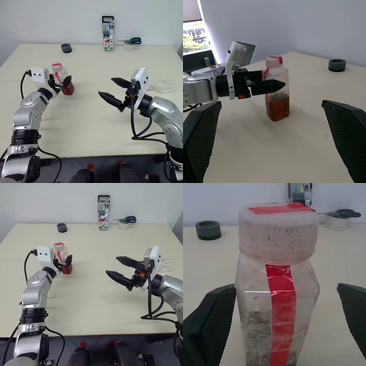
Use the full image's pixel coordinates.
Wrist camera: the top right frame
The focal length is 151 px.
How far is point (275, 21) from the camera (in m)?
0.872
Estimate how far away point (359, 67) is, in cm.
58.7
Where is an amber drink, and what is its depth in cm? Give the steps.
Position in the image: (277, 107)
Opposite edges: (274, 55), (278, 120)
Span in the image = sqrt((278 - 274)**2 + (120 - 55)**2) = 65 px
Actual span ~ 15.6 cm
Distance = focal length * actual span / span in the image = 151 * 15.6 / 65 = 36.2 cm
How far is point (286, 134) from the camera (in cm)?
33.1
